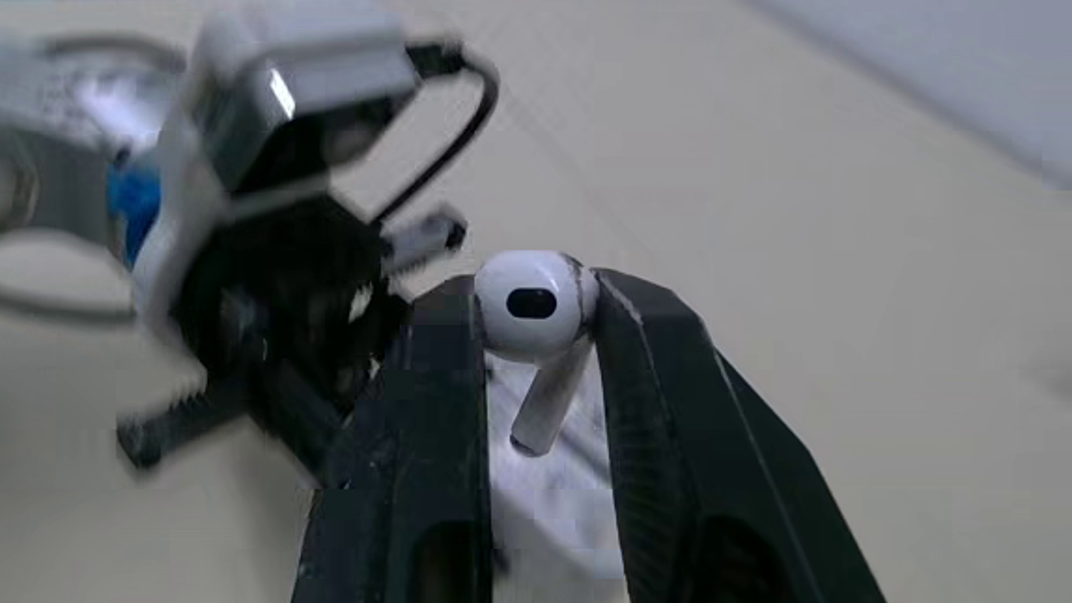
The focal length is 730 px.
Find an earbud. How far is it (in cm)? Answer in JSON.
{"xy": [538, 295], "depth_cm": 9.4}
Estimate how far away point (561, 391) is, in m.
0.11
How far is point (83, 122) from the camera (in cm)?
23.0
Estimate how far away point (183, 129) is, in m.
0.18
